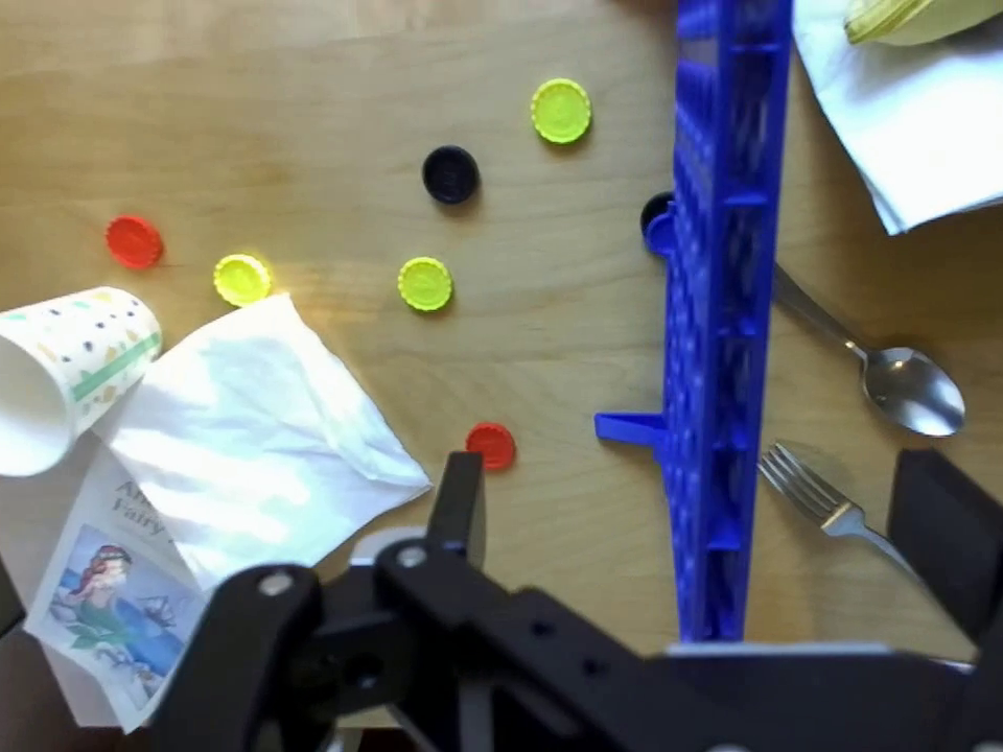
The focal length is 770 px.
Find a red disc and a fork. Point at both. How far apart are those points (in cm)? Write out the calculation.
Red disc: at (133, 236), depth ≈ 48.6 cm
Fork: at (824, 504), depth ≈ 50.3 cm
Gap in the image plane ≈ 47.7 cm
Depth gap = 50.3 − 48.6 = 1.7 cm
Distance = √(gap in the image plane² + depth gap²) = √(47.7² + 1.7²) = 47.7 cm
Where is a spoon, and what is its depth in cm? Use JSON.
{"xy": [908, 388], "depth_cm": 46.3}
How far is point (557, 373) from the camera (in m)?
0.497
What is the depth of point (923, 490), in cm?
14.7
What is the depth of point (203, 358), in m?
0.500
